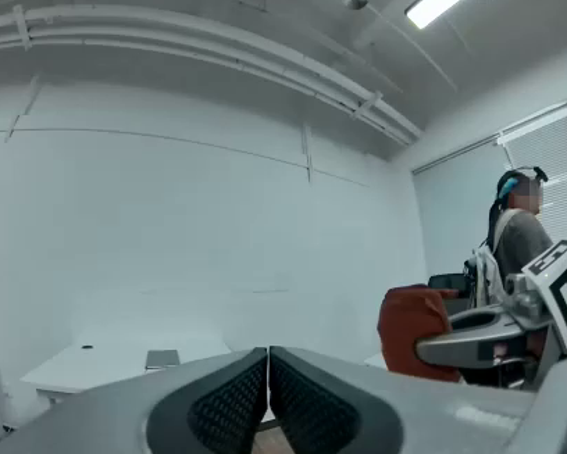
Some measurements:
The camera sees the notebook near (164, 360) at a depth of 78.7cm.
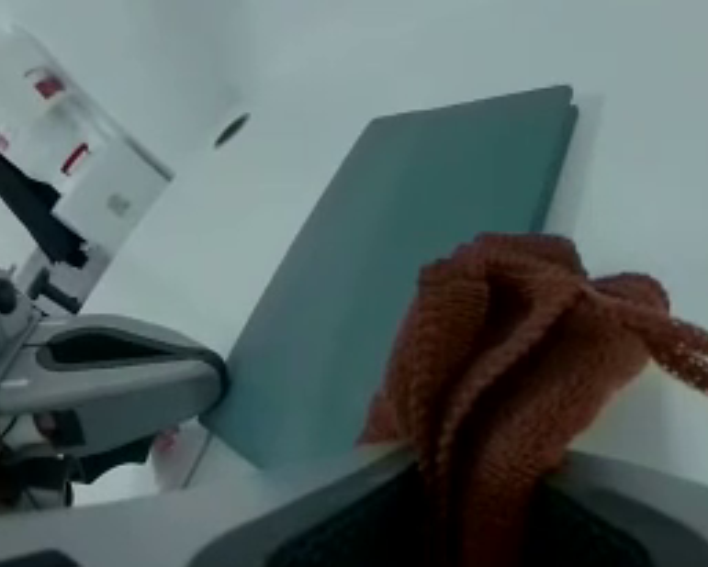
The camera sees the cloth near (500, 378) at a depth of 8.9cm.
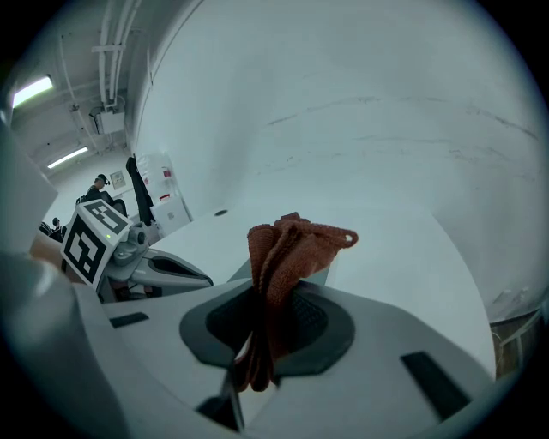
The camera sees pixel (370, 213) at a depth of 32.0cm.
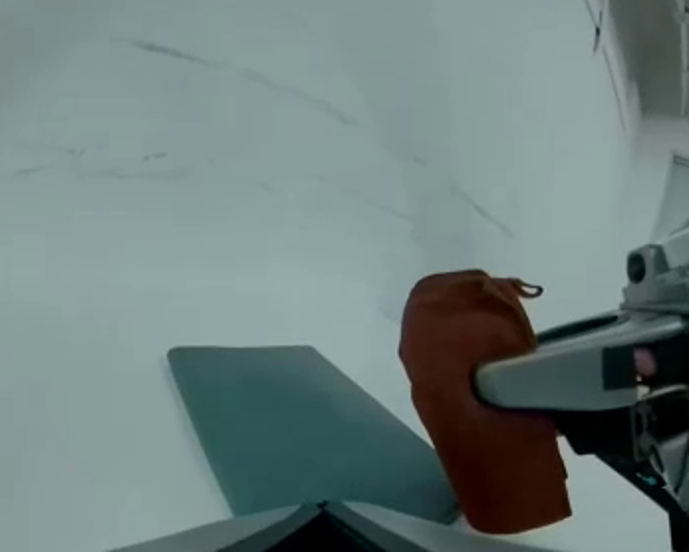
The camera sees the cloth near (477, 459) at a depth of 13.0cm.
